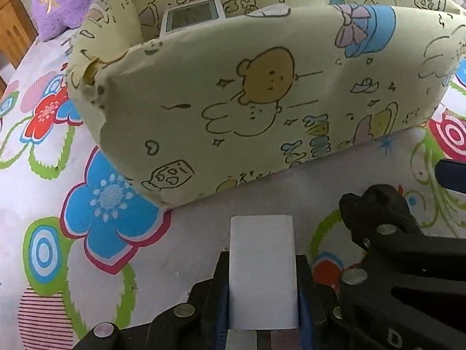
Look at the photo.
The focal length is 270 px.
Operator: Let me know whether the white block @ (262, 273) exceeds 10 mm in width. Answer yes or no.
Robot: Yes.
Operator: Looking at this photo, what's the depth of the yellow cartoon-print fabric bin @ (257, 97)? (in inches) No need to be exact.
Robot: Looks like 3 in.
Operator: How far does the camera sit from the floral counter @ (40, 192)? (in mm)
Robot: The floral counter @ (40, 192) sits about 153 mm away.
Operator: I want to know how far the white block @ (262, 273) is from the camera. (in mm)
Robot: Approximately 95 mm.
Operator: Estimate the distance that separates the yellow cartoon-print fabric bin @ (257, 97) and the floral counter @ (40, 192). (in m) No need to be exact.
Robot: About 0.18 m.
